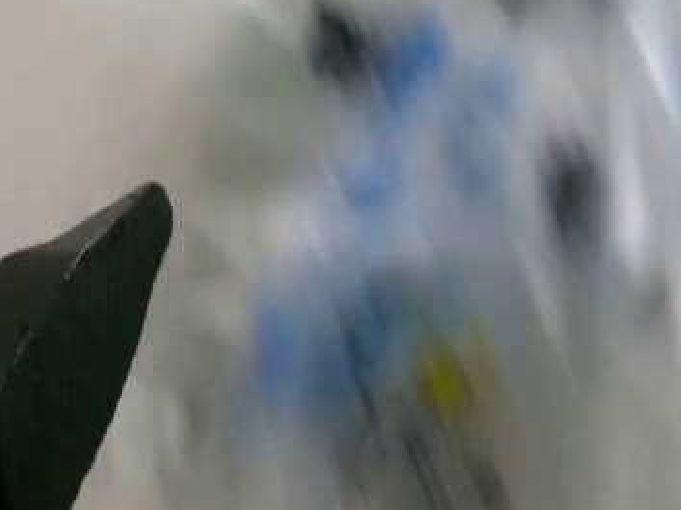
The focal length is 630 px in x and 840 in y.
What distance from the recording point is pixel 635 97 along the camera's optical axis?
1.025ft

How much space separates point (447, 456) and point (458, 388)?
0.098ft

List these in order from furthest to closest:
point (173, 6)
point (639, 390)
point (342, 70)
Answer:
point (173, 6), point (342, 70), point (639, 390)

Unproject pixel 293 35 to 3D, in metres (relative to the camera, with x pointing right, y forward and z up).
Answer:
(-0.028, 0.380, 0.100)

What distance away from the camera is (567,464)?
0.320m

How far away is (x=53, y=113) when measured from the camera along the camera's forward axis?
1.984ft

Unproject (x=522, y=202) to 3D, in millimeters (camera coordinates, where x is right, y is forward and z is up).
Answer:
(103, 350, 22)

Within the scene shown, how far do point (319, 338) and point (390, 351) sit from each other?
0.149 ft

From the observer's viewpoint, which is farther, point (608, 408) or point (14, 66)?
point (14, 66)

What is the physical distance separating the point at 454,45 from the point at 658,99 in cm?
11.6

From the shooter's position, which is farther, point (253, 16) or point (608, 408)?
point (253, 16)

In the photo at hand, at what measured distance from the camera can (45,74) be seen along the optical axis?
61.2 cm

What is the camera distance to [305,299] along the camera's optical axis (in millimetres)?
393

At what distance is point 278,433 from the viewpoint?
15.76 inches

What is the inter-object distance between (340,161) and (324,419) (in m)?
0.118

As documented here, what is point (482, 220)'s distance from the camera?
359 millimetres

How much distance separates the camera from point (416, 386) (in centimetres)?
36.9
